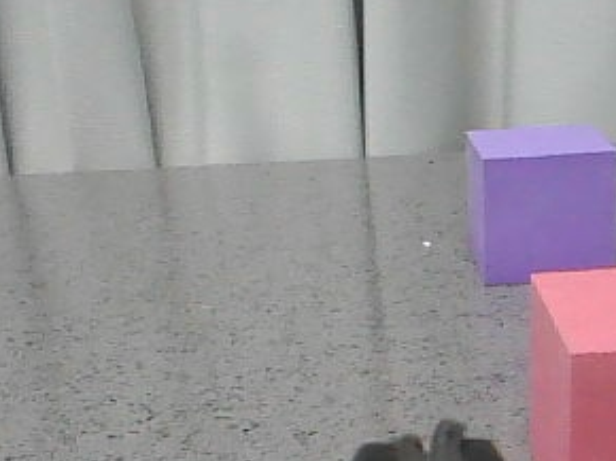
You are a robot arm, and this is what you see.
<question>Using depth, how far is the spot at (204,406) from the spot at (219,11), in inches?</question>
<answer>15.3 in</answer>
<question>Which is closer to where the photo was taken from, the spot at (204,406) or the spot at (306,90)?</question>
<answer>the spot at (204,406)</answer>
<question>What depth does the camera see the spot at (213,83) at, in inches?</question>
<answer>28.3 in</answer>
